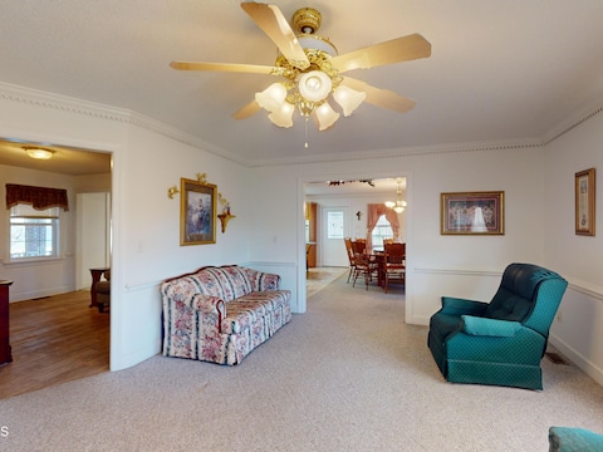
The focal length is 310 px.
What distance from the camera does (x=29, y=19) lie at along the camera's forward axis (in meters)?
1.68

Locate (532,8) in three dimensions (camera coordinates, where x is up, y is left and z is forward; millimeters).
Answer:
(1072, -1138, 1482)

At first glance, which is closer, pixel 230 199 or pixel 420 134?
pixel 420 134

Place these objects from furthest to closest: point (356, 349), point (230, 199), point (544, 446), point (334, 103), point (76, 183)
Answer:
point (76, 183)
point (230, 199)
point (356, 349)
point (334, 103)
point (544, 446)

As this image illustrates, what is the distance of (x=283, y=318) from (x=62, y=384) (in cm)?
225

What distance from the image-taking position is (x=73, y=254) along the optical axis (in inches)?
255

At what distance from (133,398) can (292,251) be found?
9.17ft

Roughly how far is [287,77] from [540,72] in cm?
184

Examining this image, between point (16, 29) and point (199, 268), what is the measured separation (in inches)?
107

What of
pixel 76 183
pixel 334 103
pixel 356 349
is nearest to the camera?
pixel 334 103

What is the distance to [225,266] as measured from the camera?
4.22 m

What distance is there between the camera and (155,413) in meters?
2.26

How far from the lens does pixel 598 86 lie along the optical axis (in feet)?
7.52

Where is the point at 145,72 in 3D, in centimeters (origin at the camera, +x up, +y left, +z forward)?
(108, 109, 223)

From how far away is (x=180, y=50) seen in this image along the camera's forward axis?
194 cm

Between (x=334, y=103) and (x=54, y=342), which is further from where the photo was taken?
(x=54, y=342)

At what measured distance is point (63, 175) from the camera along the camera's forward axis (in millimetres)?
6240

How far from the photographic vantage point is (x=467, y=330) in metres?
2.46

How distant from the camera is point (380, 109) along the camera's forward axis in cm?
280

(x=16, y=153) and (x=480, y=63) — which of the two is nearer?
(x=480, y=63)

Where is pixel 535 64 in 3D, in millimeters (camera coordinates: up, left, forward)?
(1075, -1565, 2005)

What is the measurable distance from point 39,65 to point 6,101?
0.60 m

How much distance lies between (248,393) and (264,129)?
2.58 meters
